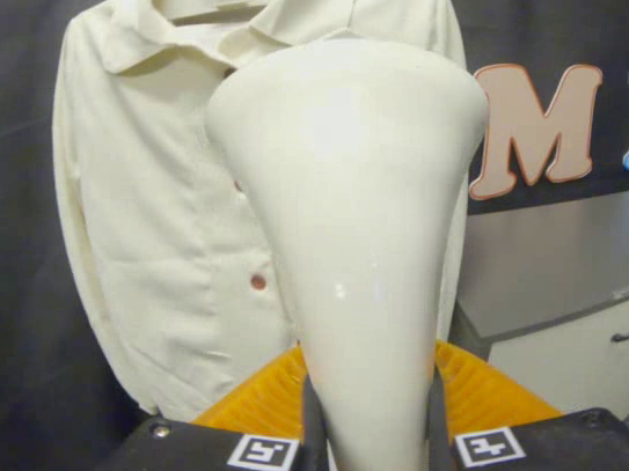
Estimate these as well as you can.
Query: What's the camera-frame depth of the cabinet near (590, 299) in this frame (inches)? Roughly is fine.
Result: 13 inches
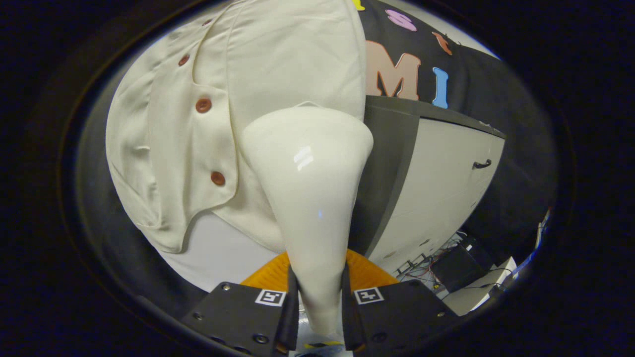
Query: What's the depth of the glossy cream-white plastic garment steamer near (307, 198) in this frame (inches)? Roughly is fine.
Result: 4 inches
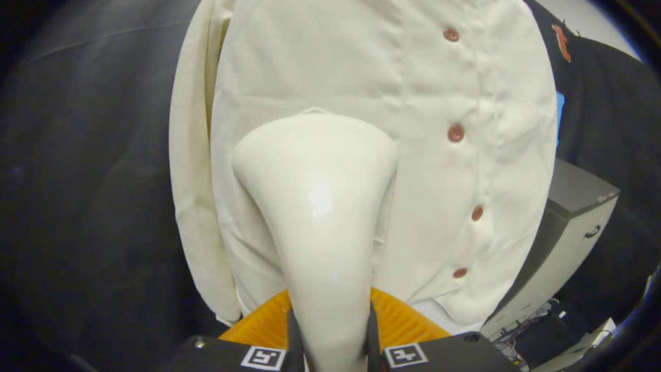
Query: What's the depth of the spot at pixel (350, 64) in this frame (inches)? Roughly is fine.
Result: 6 inches
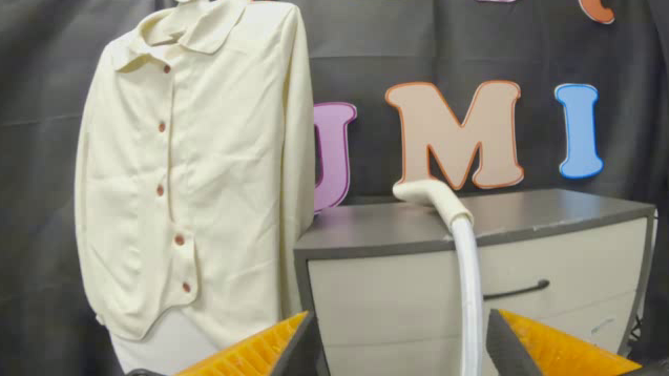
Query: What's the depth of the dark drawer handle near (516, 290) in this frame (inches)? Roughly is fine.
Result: 15 inches
